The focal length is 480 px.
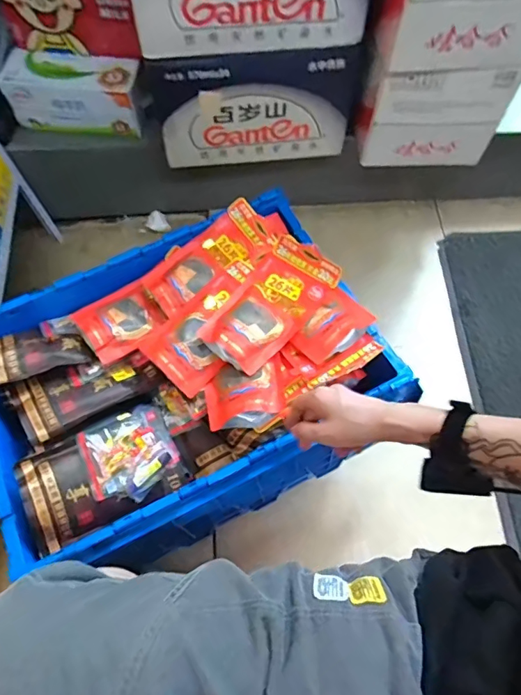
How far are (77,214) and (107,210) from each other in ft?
0.278

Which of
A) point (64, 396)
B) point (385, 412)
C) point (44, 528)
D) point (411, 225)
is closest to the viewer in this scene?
point (385, 412)

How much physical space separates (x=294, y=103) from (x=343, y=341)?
495 millimetres

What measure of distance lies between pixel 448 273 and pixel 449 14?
60.6 centimetres

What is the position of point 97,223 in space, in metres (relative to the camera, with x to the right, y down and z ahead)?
(-0.437, -0.331, 1.286)

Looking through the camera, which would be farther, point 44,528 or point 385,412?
point 44,528

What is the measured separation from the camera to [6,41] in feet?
3.215

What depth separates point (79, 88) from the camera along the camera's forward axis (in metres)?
0.967

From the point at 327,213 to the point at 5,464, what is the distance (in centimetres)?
110.7

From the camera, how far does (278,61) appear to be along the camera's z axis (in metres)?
0.826

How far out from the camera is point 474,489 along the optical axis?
1.594 ft

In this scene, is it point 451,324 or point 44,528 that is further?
point 451,324

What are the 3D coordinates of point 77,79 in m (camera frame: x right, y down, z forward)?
(-0.368, -0.541, 0.968)

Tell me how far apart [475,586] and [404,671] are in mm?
108

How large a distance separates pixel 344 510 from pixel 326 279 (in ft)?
1.615

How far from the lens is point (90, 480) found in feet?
2.118

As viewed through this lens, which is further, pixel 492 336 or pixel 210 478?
pixel 492 336

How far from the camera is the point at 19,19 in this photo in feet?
3.029

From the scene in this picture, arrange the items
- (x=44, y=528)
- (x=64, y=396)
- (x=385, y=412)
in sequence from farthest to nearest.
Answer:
(x=64, y=396), (x=44, y=528), (x=385, y=412)

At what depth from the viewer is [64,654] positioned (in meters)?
0.377

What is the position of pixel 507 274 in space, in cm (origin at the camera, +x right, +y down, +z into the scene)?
(63.3, -18.7, 123.2)

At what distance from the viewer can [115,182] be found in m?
1.264

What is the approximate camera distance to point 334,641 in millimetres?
386
